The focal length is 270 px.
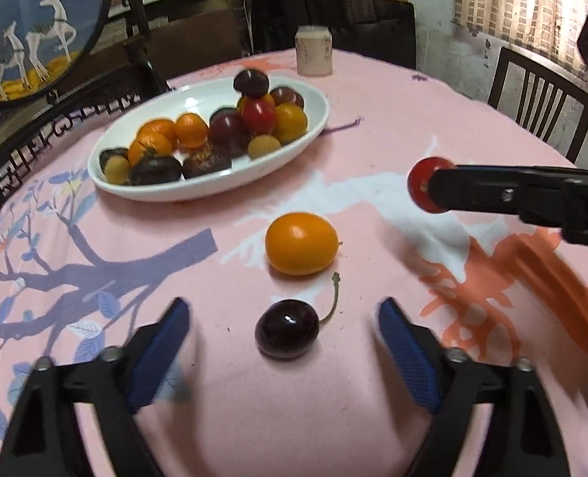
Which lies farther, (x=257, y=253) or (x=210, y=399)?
(x=257, y=253)

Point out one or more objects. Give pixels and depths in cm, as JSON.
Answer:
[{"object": "dark cherry", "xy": [286, 328], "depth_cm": 11.0}]

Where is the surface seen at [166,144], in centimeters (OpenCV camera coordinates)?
(-10.9, -8.0, 20.2)

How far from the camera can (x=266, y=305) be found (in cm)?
14.3

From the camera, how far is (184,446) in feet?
0.298

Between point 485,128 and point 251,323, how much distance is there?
1.156 feet

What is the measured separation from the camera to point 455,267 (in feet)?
0.487

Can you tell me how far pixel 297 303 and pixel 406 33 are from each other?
1.791m

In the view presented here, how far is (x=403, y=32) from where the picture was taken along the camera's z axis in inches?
46.86

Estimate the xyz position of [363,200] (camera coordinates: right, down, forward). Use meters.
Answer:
(0.051, -0.028, 0.192)

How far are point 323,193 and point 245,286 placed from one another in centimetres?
9.2

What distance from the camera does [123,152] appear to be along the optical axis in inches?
8.15

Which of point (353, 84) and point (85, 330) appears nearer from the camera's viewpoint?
point (85, 330)

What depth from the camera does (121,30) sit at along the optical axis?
669mm

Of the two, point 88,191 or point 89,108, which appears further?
point 89,108

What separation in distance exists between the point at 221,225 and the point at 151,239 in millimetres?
54

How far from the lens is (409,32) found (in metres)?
1.150

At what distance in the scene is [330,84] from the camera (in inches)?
14.38
